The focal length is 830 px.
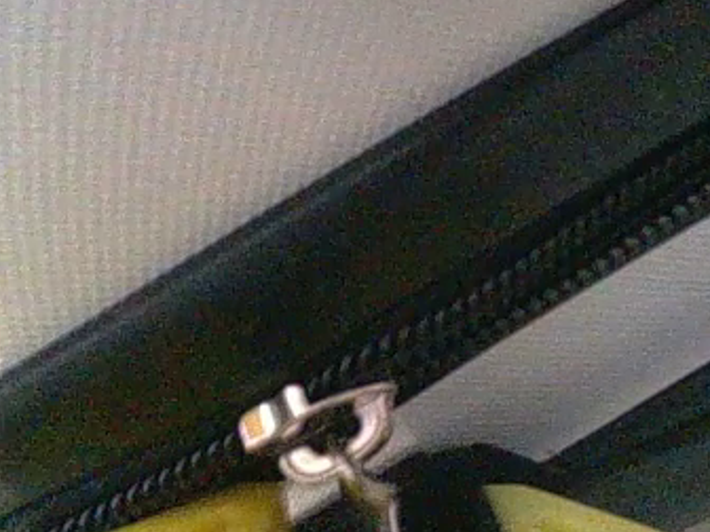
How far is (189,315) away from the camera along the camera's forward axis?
0.234 feet

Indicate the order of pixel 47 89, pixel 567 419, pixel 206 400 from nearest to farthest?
pixel 47 89 → pixel 206 400 → pixel 567 419

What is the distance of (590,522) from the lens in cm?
8.0

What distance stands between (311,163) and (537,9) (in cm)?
2.1

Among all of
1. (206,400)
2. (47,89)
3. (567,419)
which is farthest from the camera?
(567,419)

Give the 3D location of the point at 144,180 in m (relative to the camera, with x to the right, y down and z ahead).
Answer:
(-0.016, -0.007, 0.064)

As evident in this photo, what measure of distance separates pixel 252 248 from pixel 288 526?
0.126 ft

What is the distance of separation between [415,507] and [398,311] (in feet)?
0.096

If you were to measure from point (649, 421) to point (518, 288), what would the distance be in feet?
0.121

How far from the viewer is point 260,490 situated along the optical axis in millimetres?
89

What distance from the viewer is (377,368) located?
0.081 meters

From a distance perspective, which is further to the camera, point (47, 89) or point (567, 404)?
point (567, 404)

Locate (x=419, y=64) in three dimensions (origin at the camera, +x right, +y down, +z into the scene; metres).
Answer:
(0.005, -0.016, 0.063)

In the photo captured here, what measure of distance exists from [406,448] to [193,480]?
24 millimetres

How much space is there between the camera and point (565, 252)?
0.079 m

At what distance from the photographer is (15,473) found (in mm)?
78

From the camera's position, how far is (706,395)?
10.4cm

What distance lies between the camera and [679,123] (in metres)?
0.073

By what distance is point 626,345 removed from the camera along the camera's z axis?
0.093 meters

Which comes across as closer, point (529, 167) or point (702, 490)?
point (529, 167)

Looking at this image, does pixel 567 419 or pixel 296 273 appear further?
pixel 567 419

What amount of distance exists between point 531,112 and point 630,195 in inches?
0.67

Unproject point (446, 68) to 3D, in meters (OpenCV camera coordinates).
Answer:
(0.007, -0.016, 0.064)
